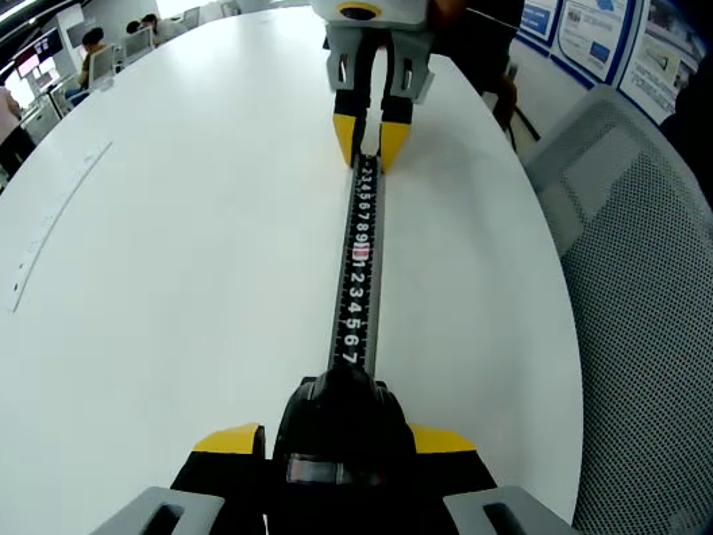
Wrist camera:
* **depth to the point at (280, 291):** 18 centimeters.
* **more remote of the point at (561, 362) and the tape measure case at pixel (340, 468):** The point at (561, 362).
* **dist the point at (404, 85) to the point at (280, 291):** 18 centimeters.
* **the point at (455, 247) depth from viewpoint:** 21 centimeters.
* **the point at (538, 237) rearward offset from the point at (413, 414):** 8 centimeters.
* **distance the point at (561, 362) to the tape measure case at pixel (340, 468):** 18 centimeters.
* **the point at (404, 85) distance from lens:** 19 centimeters.
